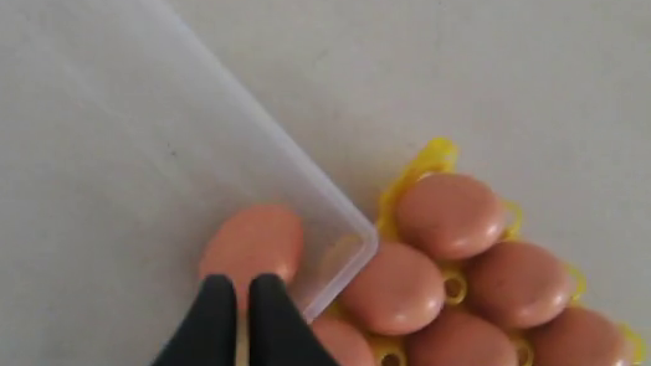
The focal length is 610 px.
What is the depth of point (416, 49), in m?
0.356
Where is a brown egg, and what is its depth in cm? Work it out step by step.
Pixel: (450, 216)
Endpoints: (407, 189), (493, 242)
Span in pixels = sqrt((493 - 407)^2 + (242 - 189)^2) = 101 px
Physical span: about 4.5 cm
Distance = focal length * physical span / span in pixels = 610 * 4.5 / 101 = 27.2 cm
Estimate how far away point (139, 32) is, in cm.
31.8
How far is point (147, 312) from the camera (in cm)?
30.6
